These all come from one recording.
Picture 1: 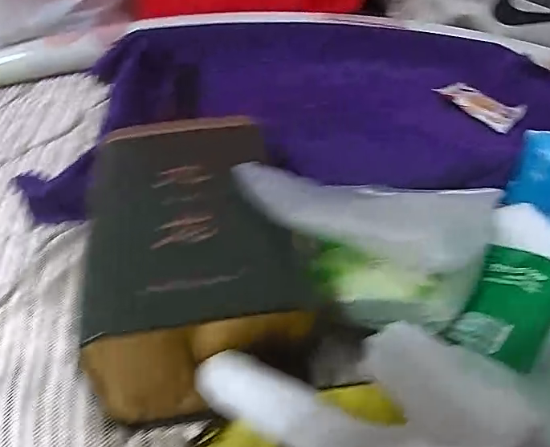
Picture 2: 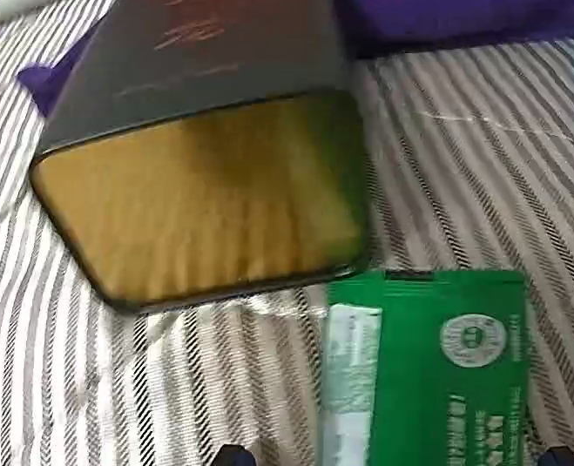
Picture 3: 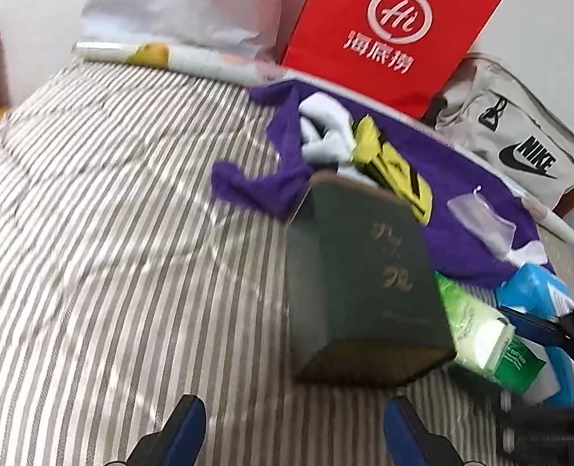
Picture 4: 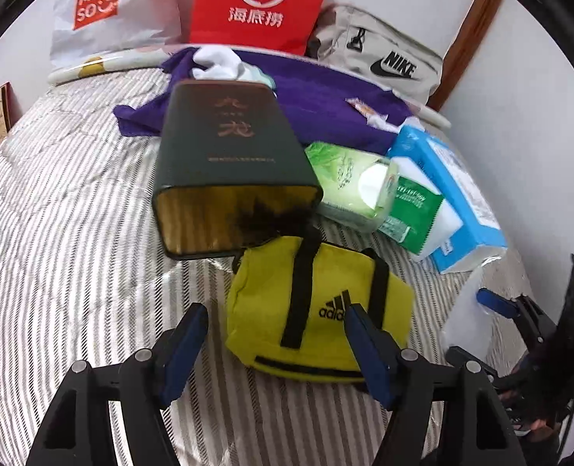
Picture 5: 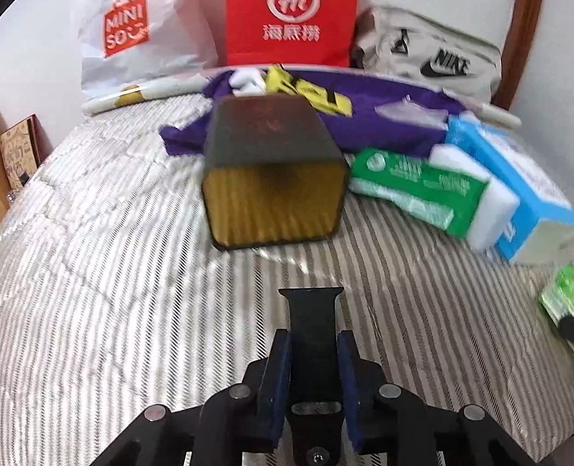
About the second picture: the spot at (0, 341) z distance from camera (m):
0.160
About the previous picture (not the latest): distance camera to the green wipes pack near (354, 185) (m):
0.155
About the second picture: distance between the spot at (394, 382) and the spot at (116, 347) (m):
0.080
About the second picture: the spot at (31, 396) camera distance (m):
0.143
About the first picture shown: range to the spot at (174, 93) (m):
0.367
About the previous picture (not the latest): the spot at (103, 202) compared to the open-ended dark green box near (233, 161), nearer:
open-ended dark green box near (233, 161)
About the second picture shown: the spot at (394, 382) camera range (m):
0.127
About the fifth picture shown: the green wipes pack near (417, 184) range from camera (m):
0.193
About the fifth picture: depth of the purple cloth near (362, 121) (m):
0.247
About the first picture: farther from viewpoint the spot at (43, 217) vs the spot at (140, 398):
spot at (43, 217)
